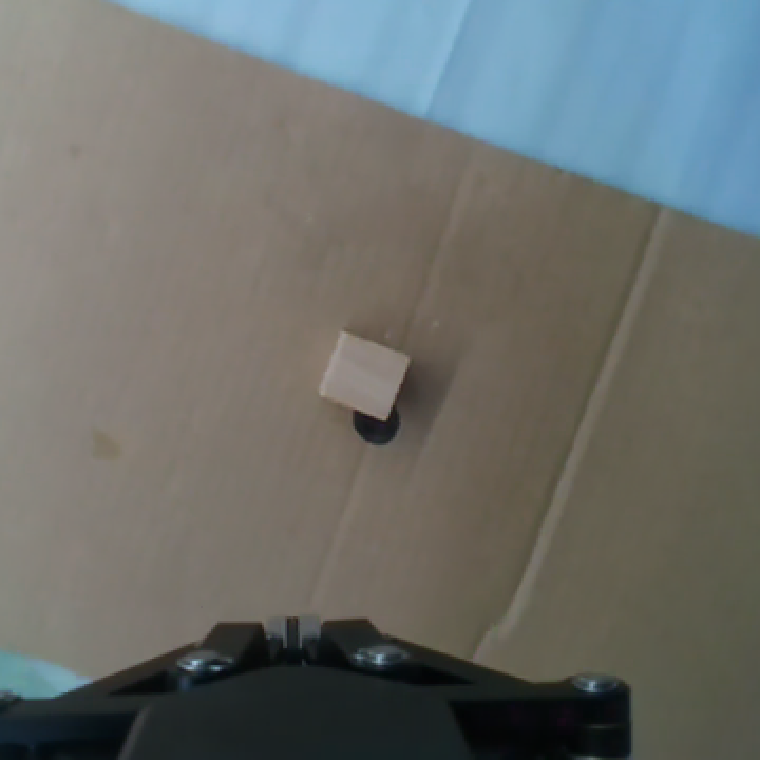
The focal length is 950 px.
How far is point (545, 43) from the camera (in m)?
0.421
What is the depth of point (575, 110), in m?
0.422
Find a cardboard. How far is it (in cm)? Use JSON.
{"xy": [72, 222], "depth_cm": 42.0}
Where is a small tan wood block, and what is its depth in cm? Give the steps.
Pixel: (368, 368)
Edges: (331, 363), (398, 389)
Size in pixels = √((398 − 331)² + (389 − 363)²) = 72 px
Physical size ≈ 3.0 cm
Depth = focal length × physical size ÷ size in pixels = 950 × 3.0 ÷ 72 = 39.6 cm
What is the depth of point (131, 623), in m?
0.431
